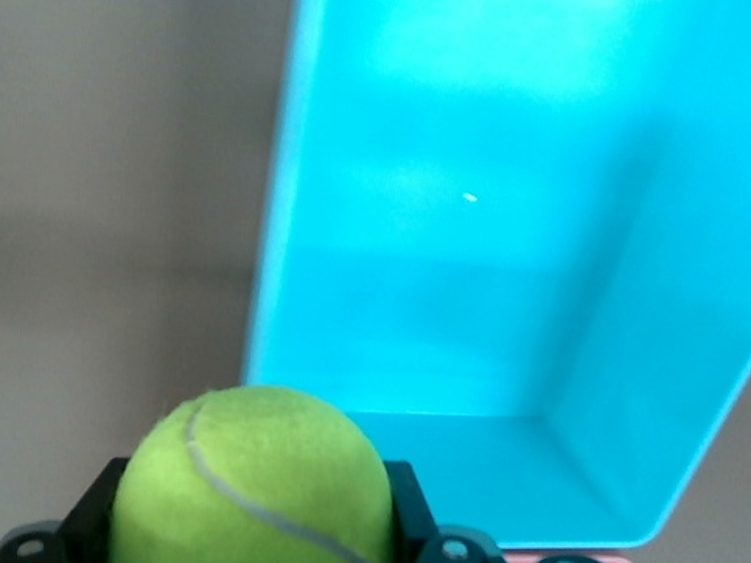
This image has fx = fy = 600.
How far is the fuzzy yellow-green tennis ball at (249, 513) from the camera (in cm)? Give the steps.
Real span ≈ 6.0 cm
Opposite edges: (114, 513), (391, 513)
Span in pixels = 391 − 114 = 277 px
Depth = focal length × real span ÷ span in pixels = 600 × 6.0 ÷ 277 = 13.0 cm
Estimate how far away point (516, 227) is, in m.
0.353
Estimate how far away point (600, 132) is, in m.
0.334
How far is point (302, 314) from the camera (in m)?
0.359
